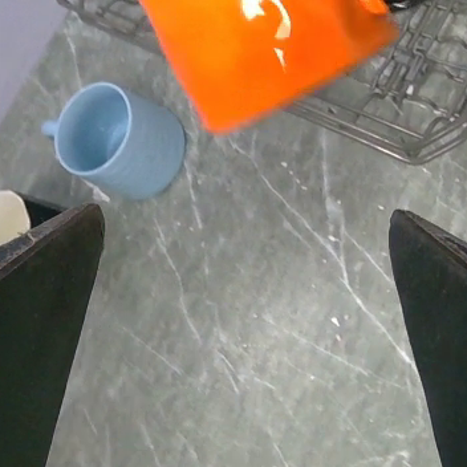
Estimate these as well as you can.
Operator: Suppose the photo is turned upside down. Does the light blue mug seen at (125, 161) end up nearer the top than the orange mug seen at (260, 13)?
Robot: Yes.
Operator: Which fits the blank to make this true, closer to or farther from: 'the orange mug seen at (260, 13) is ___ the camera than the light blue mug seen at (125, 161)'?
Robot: Closer to.
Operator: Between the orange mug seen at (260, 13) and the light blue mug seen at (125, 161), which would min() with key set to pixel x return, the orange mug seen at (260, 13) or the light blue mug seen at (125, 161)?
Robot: The light blue mug.
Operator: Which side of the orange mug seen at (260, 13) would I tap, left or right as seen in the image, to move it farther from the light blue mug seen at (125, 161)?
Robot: Left.
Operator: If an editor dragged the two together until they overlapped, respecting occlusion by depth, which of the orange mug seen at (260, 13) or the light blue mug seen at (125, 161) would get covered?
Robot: The light blue mug.
